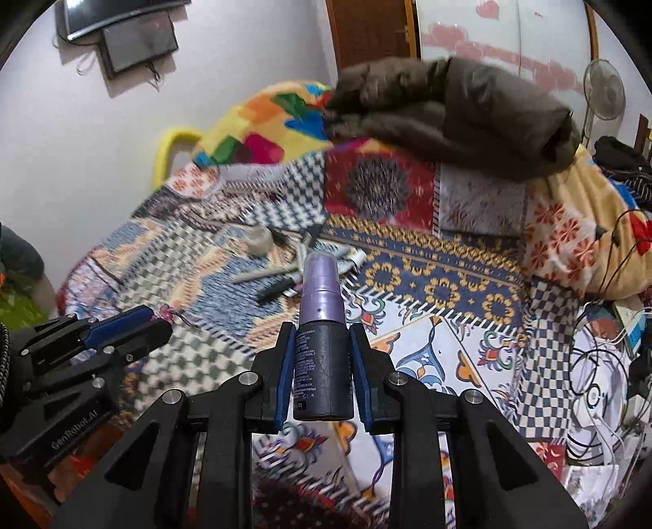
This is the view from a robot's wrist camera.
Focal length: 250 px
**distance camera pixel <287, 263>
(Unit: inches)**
12.8 in

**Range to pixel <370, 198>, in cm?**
42.0 cm

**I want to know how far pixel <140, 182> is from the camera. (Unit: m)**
0.979 m

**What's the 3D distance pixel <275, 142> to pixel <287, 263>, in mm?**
409 mm

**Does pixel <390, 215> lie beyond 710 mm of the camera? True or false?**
false

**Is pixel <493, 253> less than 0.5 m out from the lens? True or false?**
true

